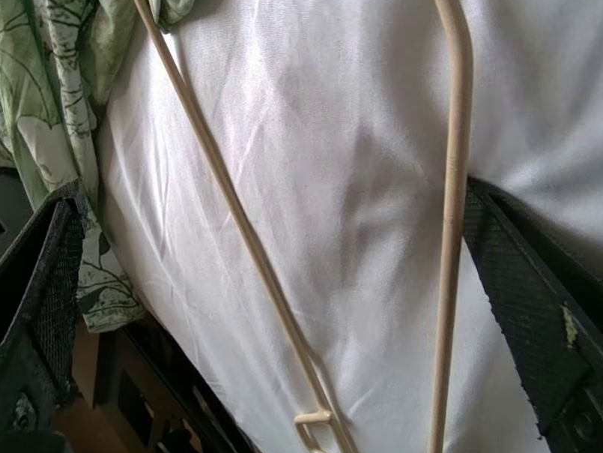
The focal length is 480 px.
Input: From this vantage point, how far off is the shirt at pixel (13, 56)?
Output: 9.6 inches
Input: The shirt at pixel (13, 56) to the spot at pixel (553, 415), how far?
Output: 11.2 inches
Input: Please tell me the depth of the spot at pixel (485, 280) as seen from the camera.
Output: 4.1 inches
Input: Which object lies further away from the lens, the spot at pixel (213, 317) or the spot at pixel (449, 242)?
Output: the spot at pixel (213, 317)
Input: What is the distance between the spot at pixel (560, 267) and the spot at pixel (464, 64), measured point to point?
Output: 1.6 inches
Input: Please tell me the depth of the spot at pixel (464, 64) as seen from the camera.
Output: 3.8 inches
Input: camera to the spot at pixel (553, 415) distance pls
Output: 3.4 inches
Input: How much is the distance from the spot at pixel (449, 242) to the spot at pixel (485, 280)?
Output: 0.6 inches
